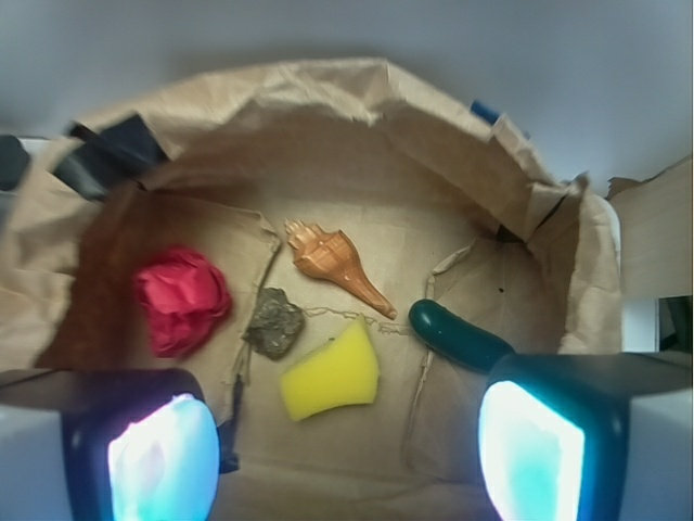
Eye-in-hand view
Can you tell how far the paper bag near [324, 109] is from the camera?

Estimated at 15.1 cm.

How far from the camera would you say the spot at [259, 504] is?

20.2 cm or so.

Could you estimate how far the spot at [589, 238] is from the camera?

About 11.4 cm.

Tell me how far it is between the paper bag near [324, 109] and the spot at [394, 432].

Estimated: 18.1 cm.

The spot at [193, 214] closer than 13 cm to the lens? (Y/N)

N.

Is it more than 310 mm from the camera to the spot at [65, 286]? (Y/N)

N.

